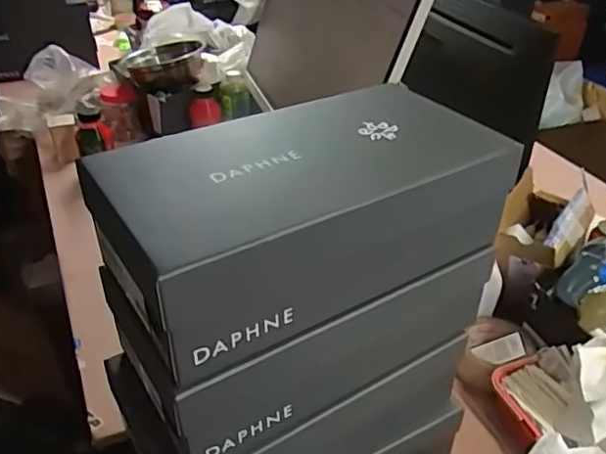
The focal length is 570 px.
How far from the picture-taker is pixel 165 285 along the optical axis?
1.033 feet

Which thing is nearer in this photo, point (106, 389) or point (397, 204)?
point (397, 204)

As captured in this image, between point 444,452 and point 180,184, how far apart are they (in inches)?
16.47

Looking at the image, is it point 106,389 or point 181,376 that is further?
point 106,389

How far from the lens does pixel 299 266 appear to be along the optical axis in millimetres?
376

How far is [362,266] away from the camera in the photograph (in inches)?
16.25

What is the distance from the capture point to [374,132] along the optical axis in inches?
17.97

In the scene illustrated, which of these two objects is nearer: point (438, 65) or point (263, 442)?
point (263, 442)

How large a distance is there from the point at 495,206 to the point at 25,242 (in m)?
1.90

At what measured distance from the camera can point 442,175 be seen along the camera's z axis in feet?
1.35

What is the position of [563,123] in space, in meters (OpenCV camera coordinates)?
(0.875, -0.347, 1.902)

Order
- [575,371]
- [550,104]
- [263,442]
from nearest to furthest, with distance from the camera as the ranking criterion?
[263,442] → [575,371] → [550,104]

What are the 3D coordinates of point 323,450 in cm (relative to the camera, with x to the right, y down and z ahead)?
(1.8, 19.5, 49.9)

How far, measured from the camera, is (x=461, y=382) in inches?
28.84

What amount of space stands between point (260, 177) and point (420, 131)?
5.69 inches

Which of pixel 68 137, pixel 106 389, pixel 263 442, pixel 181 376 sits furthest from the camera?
pixel 68 137

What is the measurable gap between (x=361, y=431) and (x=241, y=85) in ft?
2.81

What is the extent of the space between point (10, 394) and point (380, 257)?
1351mm

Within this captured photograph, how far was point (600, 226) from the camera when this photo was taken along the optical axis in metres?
0.83

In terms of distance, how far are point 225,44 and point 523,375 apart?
101.2cm

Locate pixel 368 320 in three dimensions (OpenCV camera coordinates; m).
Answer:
(0.050, 0.071, 0.435)

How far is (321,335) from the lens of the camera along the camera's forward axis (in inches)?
16.54

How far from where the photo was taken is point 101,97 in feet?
3.86
